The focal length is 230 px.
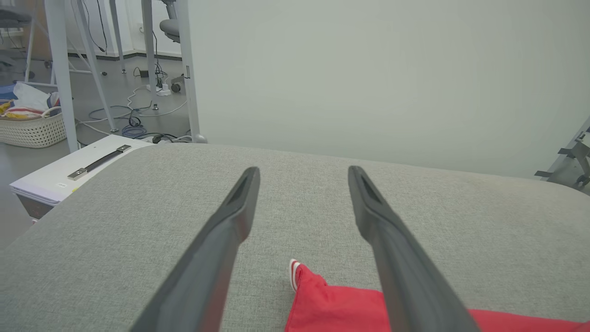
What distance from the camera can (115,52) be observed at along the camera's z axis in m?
2.430

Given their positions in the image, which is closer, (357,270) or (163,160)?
(357,270)

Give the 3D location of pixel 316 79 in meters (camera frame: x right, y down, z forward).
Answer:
(0.060, -0.213, 0.607)

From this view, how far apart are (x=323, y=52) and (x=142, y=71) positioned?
2276mm

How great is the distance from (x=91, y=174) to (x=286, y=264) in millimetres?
700

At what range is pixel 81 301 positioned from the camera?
195 millimetres

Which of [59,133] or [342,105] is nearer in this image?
[342,105]

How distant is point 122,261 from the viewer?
9.15 inches

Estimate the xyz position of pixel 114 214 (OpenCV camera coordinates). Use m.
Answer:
(-0.237, 0.075, 0.286)

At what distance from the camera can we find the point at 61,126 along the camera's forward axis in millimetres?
1002

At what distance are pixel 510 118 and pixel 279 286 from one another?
0.790m

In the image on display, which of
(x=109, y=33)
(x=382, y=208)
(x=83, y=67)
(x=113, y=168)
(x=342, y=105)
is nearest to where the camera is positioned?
(x=382, y=208)

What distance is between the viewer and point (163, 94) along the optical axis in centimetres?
177.3

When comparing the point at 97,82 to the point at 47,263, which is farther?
the point at 97,82

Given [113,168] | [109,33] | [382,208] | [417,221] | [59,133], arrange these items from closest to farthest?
[382,208], [417,221], [113,168], [59,133], [109,33]

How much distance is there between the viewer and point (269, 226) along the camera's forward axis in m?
0.290

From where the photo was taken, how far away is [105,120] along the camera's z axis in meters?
1.288

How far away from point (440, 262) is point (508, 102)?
0.601m

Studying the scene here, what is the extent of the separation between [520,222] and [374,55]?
1.495ft

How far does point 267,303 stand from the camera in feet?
0.699

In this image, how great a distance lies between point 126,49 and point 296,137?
2.890 meters

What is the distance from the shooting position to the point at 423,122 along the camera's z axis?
64.8 cm

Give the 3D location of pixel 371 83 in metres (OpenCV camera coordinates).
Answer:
(0.206, -0.200, 0.600)
